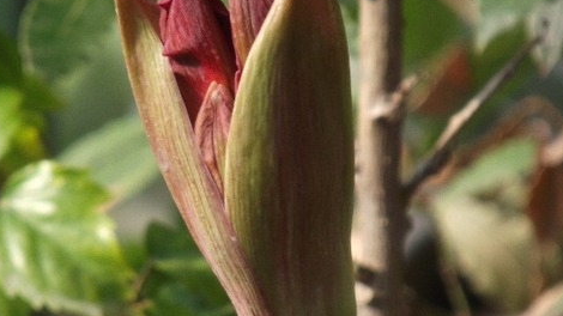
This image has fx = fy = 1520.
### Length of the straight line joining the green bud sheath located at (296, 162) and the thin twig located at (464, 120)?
11.7 cm

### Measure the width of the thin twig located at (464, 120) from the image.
0.4 cm

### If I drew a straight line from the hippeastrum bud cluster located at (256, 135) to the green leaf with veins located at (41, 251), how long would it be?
12.7 cm

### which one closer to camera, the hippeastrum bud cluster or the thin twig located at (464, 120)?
the hippeastrum bud cluster

